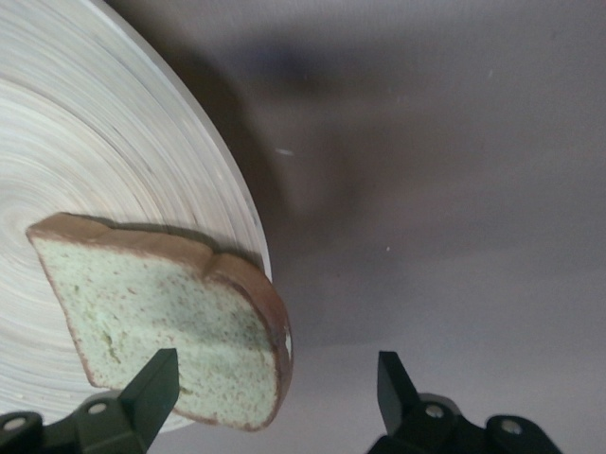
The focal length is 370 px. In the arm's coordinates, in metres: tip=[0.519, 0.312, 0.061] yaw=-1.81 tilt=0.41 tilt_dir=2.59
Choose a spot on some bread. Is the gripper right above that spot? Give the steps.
Bread: at (137, 293)
Spot straight below the gripper: (281, 361)
Error right in the image ≈ -0.069 m
Error up in the image ≈ 0.023 m
Image right, in the arm's axes = (cos(yaw), sin(yaw)) = (cos(-1.81), sin(-1.81)) = (-0.237, -0.972)
Image up, in the arm's axes = (-sin(yaw), cos(yaw)) = (0.972, -0.237)
Move = error right × image right + error up × image up = -0.069 × (-0.237, -0.972) + 0.023 × (0.972, -0.237) = (0.039, 0.062) m
New position = tip + move = (0.519, 0.312) + (0.039, 0.062) = (0.558, 0.374) m
Length of the move = √(0.039² + 0.062²) = 0.073 m
Lined up (within 0.02 m)? 0.073 ≥ 0.02, so no
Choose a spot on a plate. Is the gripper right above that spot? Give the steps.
Plate: at (106, 137)
Spot straight below the gripper: (281, 361)
Error right in the image ≈ -0.087 m
Error up in the image ≈ 0.087 m
Image right, in the arm's axes = (cos(yaw), sin(yaw)) = (cos(-1.81), sin(-1.81)) = (-0.237, -0.972)
Image up, in the arm's axes = (-sin(yaw), cos(yaw)) = (0.972, -0.237)
Move = error right × image right + error up × image up = -0.087 × (-0.237, -0.972) + 0.087 × (0.972, -0.237) = (0.105, 0.064) m
New position = tip + move = (0.519, 0.312) + (0.105, 0.064) = (0.624, 0.376) m
Length of the move = √(0.105² + 0.064²) = 0.123 m
Lined up (within 0.02 m)? 0.123 ≥ 0.02, so no
